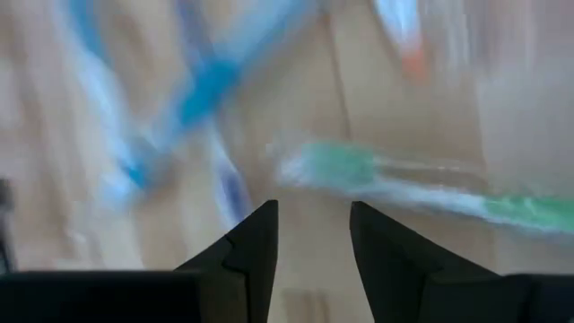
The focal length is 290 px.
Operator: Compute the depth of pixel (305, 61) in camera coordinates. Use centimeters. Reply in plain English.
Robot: It's about 11.8 centimetres away.
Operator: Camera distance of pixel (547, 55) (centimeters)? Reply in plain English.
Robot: Somewhere near 8.9 centimetres.
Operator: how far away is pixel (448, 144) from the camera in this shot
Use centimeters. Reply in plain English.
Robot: 10.3 centimetres or so.
